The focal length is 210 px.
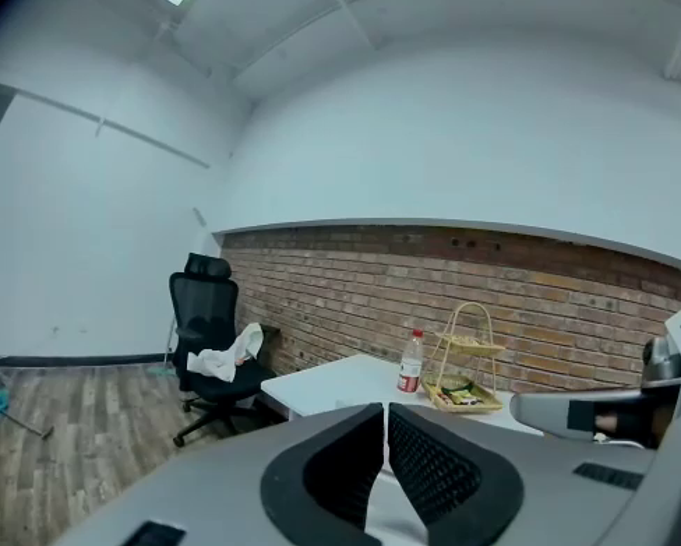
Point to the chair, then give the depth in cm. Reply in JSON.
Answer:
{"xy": [204, 305], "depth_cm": 135.3}

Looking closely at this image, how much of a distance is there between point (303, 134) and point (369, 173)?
82.3 centimetres

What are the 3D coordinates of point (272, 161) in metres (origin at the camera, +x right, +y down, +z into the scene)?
(-0.578, -0.924, 1.691)

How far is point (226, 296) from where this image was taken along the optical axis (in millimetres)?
1497

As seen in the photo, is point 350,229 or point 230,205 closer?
point 350,229

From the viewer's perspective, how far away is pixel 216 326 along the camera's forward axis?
4.567 feet

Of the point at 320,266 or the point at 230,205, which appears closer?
the point at 320,266

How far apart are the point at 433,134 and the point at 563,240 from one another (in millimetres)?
778

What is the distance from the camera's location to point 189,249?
2.09 m

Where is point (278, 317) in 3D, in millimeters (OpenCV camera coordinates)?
(-443, 307, 1473)

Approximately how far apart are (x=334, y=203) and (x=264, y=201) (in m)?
0.72

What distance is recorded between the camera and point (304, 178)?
138.0 centimetres

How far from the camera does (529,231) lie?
618 mm

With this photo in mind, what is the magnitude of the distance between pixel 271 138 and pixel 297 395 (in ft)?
6.85

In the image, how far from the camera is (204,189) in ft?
7.05

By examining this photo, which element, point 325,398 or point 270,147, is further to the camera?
point 270,147

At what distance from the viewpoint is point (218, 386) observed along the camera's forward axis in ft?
3.31

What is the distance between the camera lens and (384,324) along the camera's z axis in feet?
3.27
